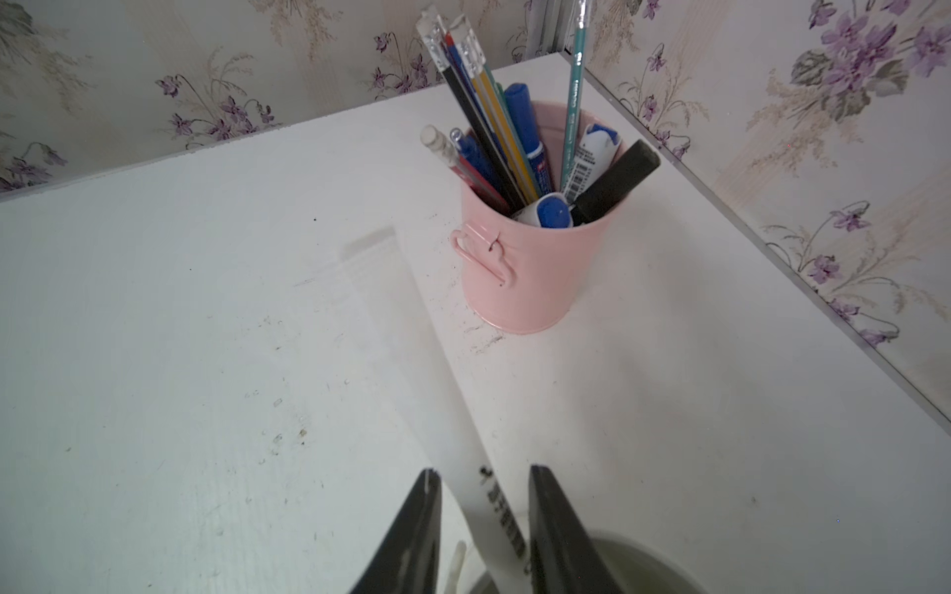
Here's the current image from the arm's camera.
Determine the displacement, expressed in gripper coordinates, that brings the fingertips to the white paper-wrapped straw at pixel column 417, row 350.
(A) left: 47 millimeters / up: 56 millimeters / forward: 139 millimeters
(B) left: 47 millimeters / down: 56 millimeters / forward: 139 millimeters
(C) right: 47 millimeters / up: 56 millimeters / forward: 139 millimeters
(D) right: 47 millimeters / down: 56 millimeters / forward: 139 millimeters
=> B
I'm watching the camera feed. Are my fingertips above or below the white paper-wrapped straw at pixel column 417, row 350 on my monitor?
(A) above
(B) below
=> B
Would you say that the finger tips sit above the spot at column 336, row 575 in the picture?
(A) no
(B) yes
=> B
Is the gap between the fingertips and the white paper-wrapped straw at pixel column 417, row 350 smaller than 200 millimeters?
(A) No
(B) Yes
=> B
